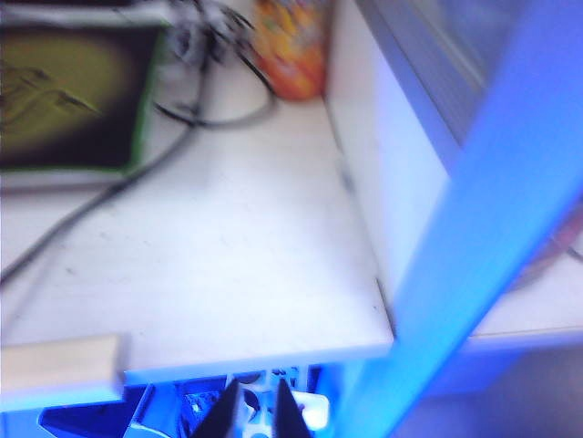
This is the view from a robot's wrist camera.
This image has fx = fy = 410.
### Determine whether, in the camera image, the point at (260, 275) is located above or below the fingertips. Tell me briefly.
In the camera image, the point at (260, 275) is above the fingertips.

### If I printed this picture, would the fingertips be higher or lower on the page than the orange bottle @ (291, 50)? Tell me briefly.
In the picture, the fingertips appear lower than the orange bottle @ (291, 50).

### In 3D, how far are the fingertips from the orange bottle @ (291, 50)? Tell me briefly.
40.9 centimeters, roughly.

